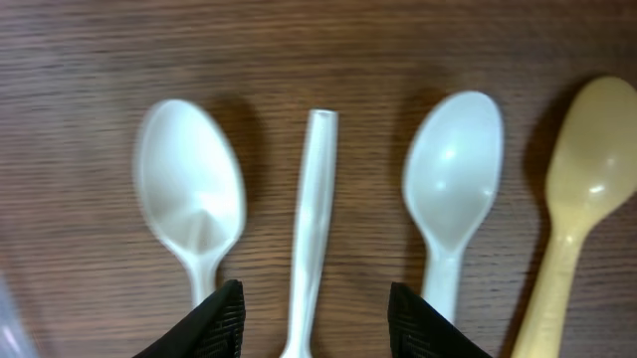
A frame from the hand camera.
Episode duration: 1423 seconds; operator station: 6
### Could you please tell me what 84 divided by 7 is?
It is 12

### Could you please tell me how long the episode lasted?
The episode lasted 1423 seconds.

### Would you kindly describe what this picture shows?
Several white and pale yellow utensils, including spoons, lie on a dark brown wood-grain surface, with two black gripper fingers in view.

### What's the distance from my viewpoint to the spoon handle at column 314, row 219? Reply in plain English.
Approximately 0.127 meters.

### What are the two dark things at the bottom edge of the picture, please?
Black gripper fingers

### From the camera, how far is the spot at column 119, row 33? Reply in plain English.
Close to 0.110 meters.

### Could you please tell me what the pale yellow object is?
The pale yellow object is a spoon.

